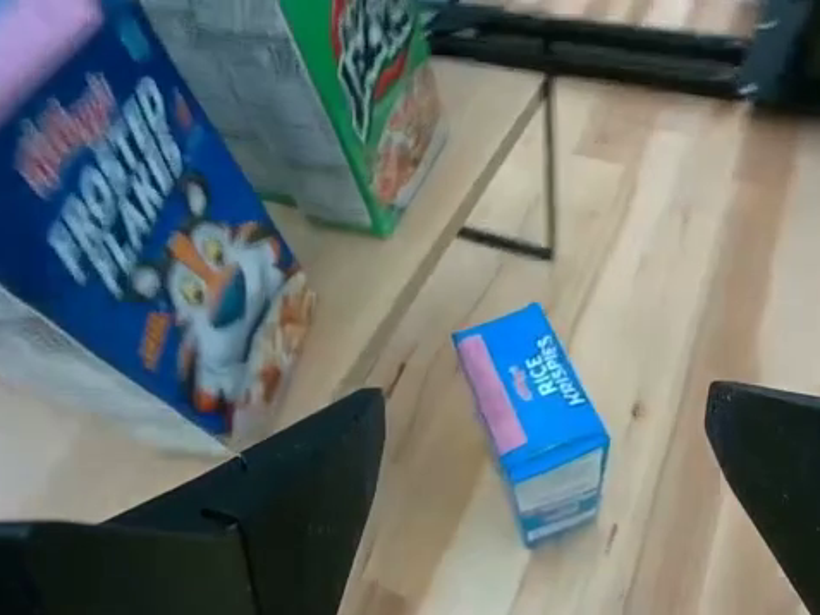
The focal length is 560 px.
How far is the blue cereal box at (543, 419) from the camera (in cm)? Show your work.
Physical size ≈ 4.0 cm
Edges: (493, 438), (590, 403)
Size in the image = √((590 - 493)² + (438 - 403)²) = 103 px
Distance = focal length × physical size / size in the image = 560 × 4.0 / 103 = 21.7 cm
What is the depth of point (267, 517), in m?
0.065
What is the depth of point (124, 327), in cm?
13.7
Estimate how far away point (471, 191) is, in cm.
26.4
